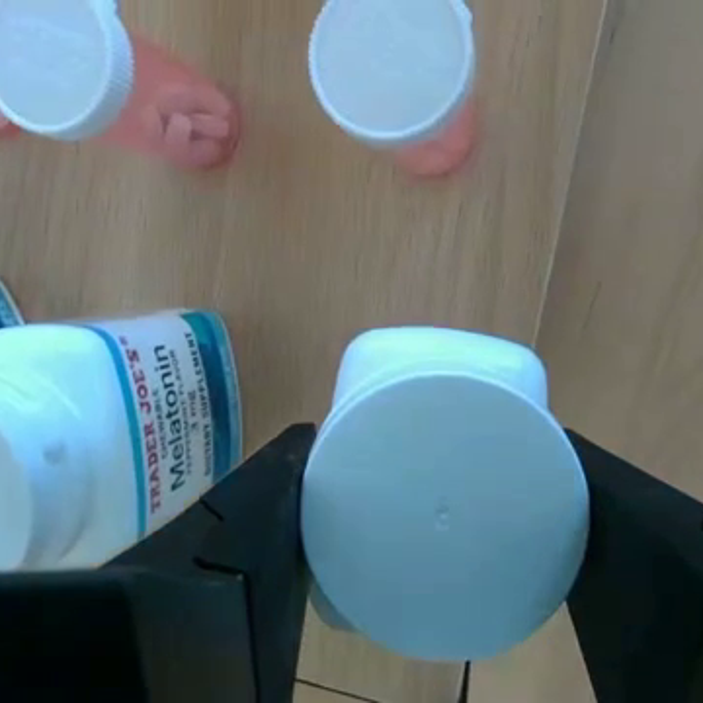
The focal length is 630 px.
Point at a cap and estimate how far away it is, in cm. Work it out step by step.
Location: (391, 45)
Edges: (311, 73), (473, 73)
Size in pixels = 473 − 311 = 162 px
True size ≈ 2.6 cm
Distance = focal length × true size / size in pixels = 630 × 2.6 / 162 = 10.1 cm
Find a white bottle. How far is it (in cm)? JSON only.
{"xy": [22, 457], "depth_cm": 10.3}
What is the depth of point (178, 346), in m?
0.149
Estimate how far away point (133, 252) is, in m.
0.179
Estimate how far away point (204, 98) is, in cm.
15.7
